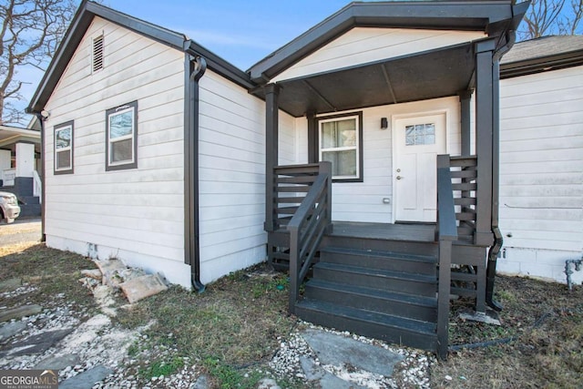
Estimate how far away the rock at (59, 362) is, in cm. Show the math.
Opposite edges: (33, 368), (79, 359)
Physical size ≈ 37.1 cm
Size in the image = sqrt((79 - 33)^2 + (368 - 359)^2) = 47 px
Focal length ≈ 280 px
Depth = focal length * physical size / size in the image = 280 * 37.1 / 47 = 221.0 cm
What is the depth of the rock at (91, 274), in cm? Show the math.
Opposite edges: (80, 270), (102, 276)
Physical size ≈ 32.2 cm
Size in the image = sqrt((102 - 80)^2 + (276 - 270)^2) = 23 px
Depth = focal length * physical size / size in the image = 280 * 32.2 / 23 = 392.0 cm
